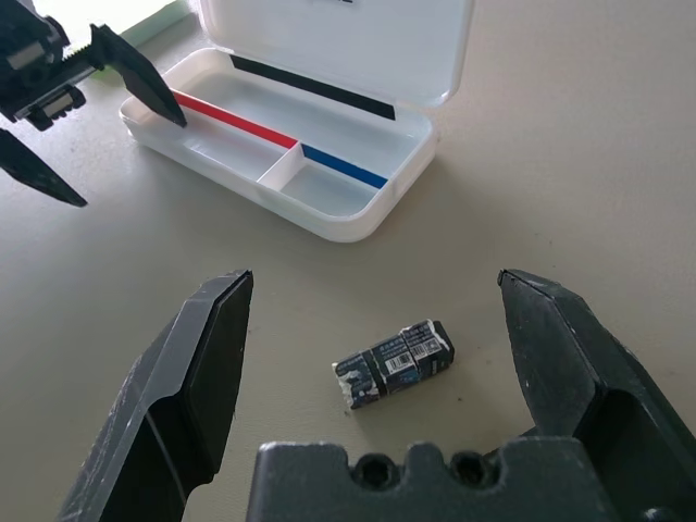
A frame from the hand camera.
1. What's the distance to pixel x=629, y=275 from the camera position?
17.4 cm
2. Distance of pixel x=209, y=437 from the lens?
8.4 cm
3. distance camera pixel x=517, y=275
11.4 cm
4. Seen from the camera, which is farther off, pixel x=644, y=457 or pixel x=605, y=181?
pixel x=605, y=181
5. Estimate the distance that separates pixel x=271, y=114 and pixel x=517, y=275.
20.6 cm
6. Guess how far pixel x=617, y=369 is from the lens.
7.7 cm
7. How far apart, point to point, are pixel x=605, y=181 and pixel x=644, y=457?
17.0 cm
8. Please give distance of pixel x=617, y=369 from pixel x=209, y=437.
7.8 cm
